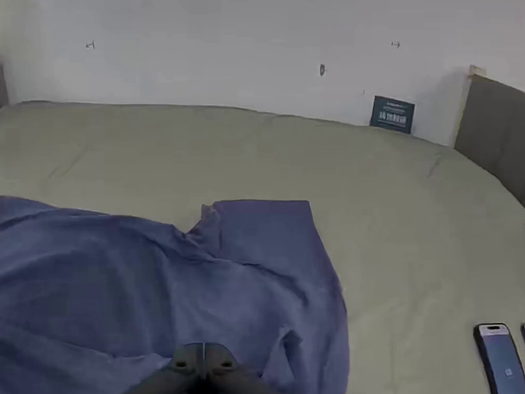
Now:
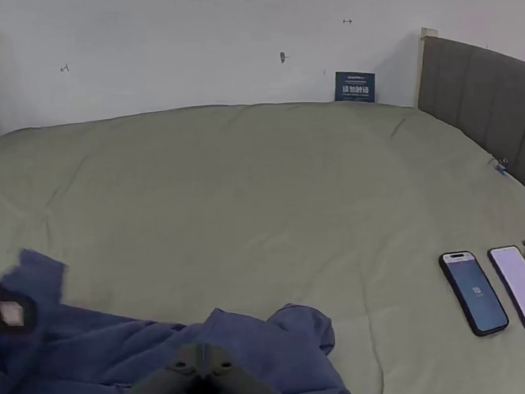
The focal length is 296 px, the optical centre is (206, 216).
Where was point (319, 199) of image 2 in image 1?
[349, 235]
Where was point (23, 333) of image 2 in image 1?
moved
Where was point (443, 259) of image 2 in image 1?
[479, 330]
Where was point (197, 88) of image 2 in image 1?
[226, 88]
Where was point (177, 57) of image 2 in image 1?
[211, 51]
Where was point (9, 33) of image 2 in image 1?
[40, 0]
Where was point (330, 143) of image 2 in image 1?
[364, 171]
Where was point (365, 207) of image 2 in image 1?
[400, 252]
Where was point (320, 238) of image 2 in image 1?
[348, 284]
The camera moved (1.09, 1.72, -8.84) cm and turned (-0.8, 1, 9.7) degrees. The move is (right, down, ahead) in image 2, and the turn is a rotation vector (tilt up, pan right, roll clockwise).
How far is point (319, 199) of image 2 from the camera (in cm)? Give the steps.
Match in image 1: (349, 235)
Lens distortion: too large to triangulate
Depth by eye ~ 53.3 cm
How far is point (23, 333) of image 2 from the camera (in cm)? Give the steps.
Match in image 1: it moved, so can't triangulate
Depth by eye ~ 20.9 cm
